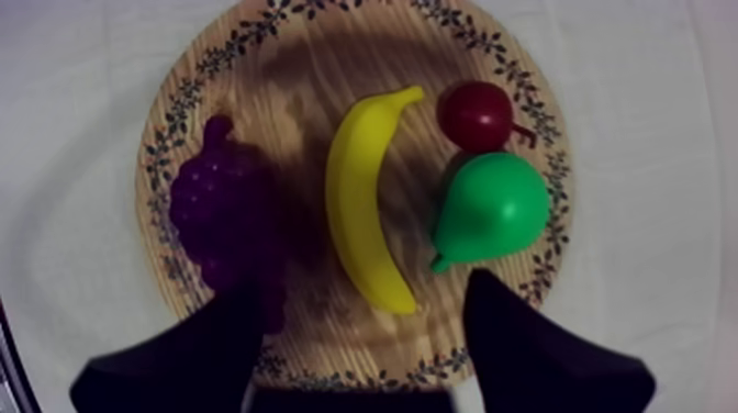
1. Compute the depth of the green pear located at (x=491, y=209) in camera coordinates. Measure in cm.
The camera is 24.2 centimetres from the green pear located at (x=491, y=209).
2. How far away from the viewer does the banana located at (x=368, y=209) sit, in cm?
Roughly 24.8 centimetres.
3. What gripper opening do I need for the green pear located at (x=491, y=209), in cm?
7.0 centimetres
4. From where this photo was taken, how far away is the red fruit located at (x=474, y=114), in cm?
I'd say 24.8 centimetres.
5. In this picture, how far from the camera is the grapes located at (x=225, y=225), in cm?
The depth is 21.9 centimetres.
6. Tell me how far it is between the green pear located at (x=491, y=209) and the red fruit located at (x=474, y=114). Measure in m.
Estimated: 0.057 metres.
